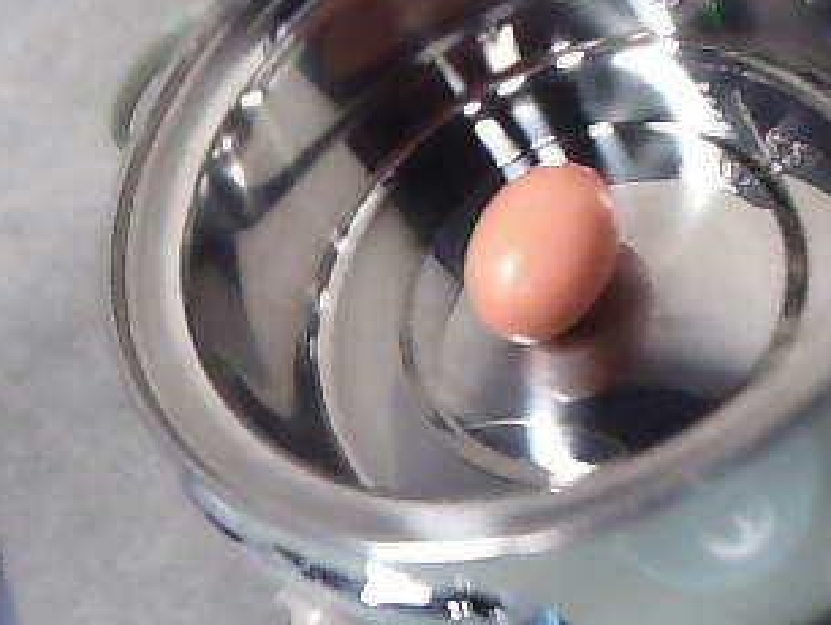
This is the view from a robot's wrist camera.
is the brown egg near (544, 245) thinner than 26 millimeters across No.
